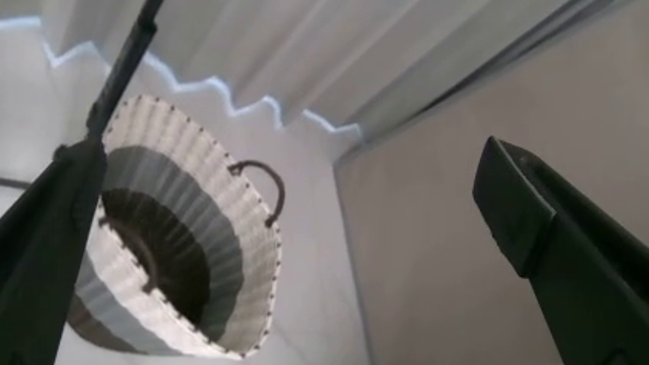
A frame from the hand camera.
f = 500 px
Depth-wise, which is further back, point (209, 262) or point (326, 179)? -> Point (326, 179).
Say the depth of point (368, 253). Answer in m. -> Approx. 1.69 m.
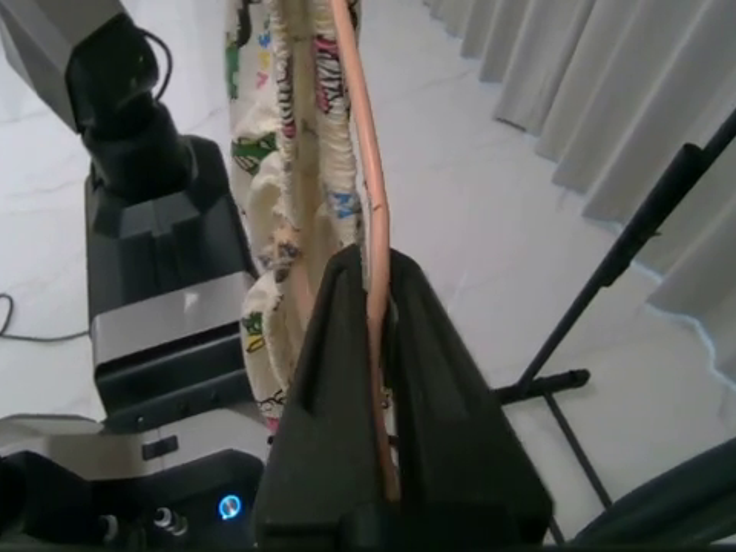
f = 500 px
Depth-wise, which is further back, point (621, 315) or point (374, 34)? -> Point (374, 34).
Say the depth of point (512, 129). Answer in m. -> Approx. 1.97 m.
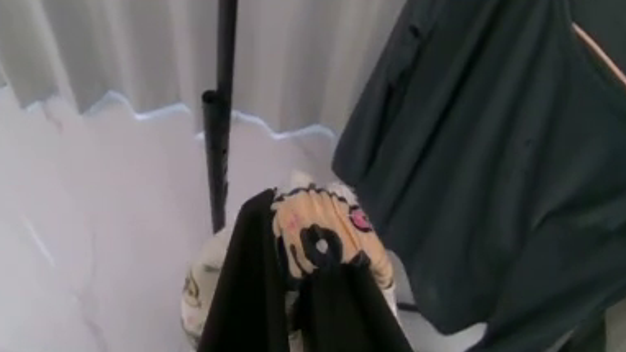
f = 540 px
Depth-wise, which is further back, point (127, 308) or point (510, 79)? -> Point (127, 308).
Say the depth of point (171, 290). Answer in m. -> Approx. 1.27 m.
